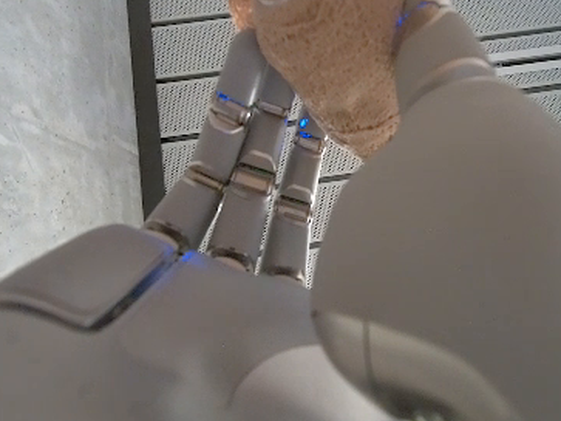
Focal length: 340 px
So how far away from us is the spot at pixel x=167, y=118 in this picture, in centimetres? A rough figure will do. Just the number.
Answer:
121
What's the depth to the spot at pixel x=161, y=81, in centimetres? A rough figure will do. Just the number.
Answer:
123
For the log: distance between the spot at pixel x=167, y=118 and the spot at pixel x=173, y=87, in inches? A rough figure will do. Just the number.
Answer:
4
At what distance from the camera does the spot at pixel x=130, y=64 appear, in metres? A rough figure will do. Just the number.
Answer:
1.22
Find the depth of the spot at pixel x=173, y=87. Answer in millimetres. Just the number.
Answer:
1221
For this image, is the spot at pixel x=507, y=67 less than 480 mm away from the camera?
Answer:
no
